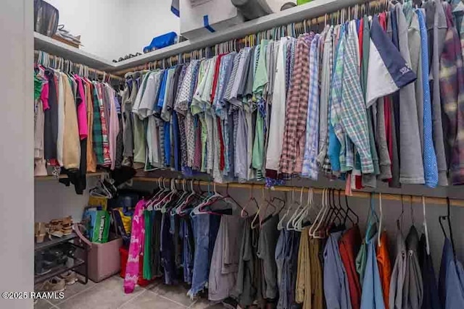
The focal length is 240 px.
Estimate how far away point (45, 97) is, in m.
1.458
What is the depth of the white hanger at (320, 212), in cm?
133.5
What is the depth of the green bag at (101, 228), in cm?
208.8
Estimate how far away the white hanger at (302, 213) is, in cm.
138.0
